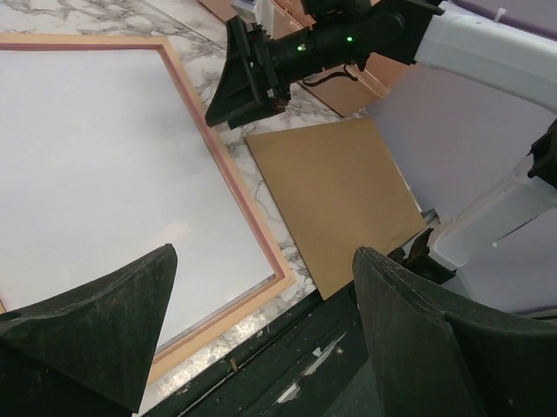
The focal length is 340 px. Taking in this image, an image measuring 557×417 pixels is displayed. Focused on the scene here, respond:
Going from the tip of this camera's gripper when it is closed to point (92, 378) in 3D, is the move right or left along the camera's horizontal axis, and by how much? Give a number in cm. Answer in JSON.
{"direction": "left", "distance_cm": 3.9}

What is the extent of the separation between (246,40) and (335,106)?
40.4 centimetres

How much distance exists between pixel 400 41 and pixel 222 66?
36.3 centimetres

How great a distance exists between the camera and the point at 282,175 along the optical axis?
1.967ft

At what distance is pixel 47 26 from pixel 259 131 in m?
0.335

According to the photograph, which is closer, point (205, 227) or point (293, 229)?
point (205, 227)

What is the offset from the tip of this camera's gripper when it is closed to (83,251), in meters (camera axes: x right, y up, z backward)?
(-0.216, -0.025, -0.232)

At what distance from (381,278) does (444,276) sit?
19.01 inches

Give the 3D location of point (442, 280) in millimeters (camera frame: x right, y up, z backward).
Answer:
(256, -107, -537)

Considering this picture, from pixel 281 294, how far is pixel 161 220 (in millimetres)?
206

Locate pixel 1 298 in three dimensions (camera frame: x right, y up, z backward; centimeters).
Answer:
(-27.0, -8.3, -32.6)

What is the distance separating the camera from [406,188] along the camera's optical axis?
823 mm

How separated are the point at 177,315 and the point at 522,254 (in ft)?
2.419

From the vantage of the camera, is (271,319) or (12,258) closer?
(12,258)

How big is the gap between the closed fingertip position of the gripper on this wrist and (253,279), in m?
0.356

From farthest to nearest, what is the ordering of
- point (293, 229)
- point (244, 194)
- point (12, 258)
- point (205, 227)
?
point (293, 229), point (244, 194), point (205, 227), point (12, 258)

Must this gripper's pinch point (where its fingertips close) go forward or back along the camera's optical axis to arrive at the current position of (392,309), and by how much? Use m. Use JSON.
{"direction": "back", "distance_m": 0.049}

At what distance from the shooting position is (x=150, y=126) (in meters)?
0.487

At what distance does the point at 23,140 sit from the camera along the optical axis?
1.264 feet

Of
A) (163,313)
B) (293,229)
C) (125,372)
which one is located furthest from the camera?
(293,229)

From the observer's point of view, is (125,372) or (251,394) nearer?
(125,372)

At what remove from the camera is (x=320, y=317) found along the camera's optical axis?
542 millimetres

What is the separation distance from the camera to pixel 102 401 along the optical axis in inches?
3.36

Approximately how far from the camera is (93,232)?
394mm

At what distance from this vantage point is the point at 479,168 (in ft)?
2.464

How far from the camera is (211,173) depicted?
51.9 centimetres

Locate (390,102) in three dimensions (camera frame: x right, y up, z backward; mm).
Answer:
(269, 272, -833)
